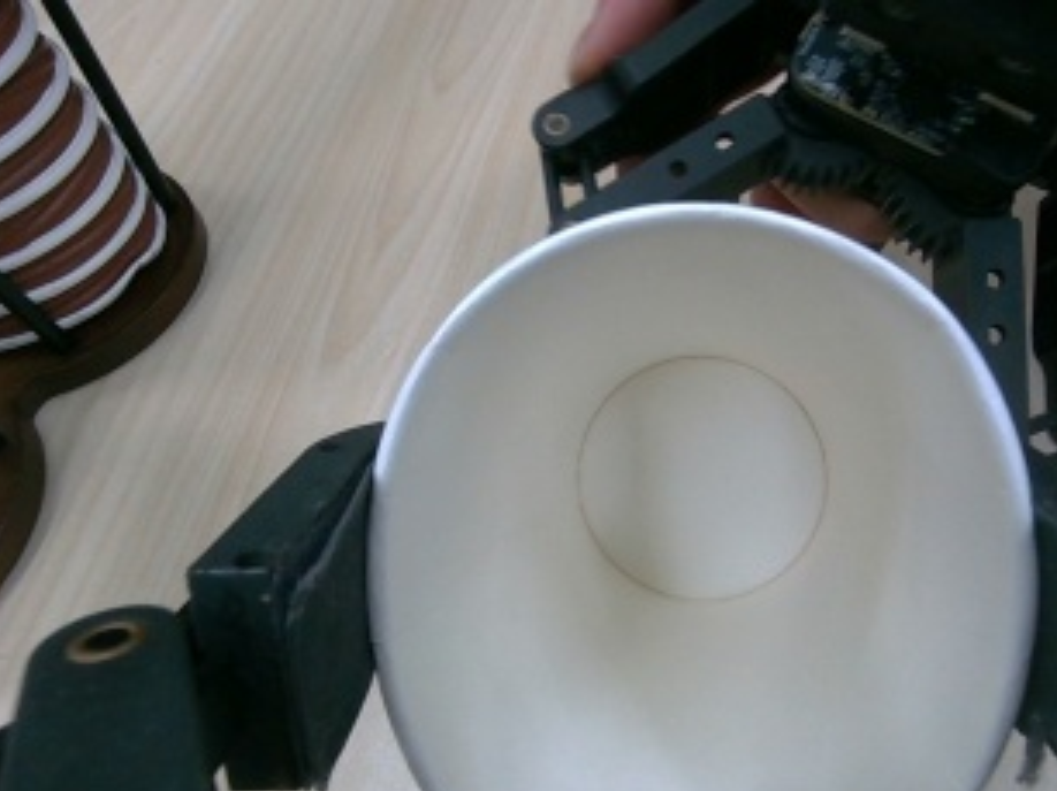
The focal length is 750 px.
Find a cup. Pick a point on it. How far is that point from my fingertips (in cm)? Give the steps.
Where the fingertips would meet: pixel (664, 465), depth ~ 11.4 cm
Cup: pixel (699, 468), depth ~ 11.5 cm
Ahead = object depth - fingertip depth = 11.5 - 11.4 = 0.1 cm
Right of the fingertips ~ 0.5 cm
Down from the fingertips ~ 0.1 cm
Straight-line distance = sqrt(ahead**2 + right**2 + down**2) = sqrt(0.1**2 + 0.5**2 + 0.1**2) = 0.5 cm
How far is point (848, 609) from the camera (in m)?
0.10
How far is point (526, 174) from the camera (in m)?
0.29
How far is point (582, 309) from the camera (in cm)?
8.8
